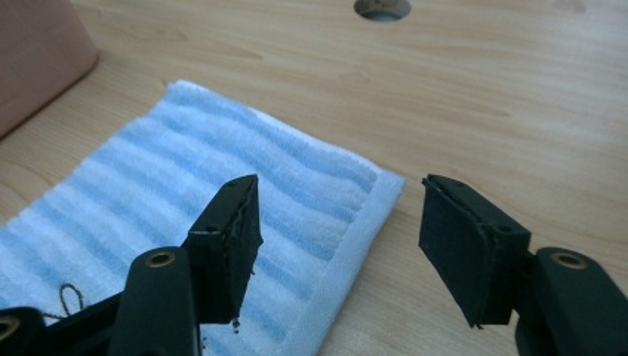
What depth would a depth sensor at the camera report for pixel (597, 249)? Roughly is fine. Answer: 15 centimeters.
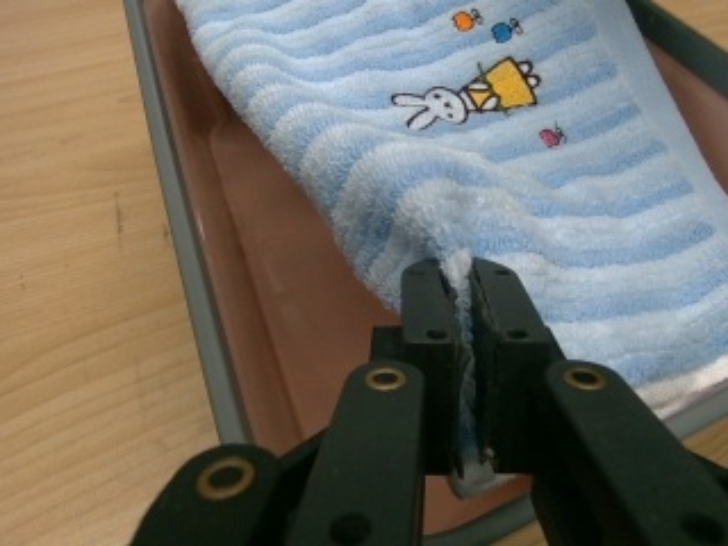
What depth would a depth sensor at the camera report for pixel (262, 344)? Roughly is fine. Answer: 19 centimeters.
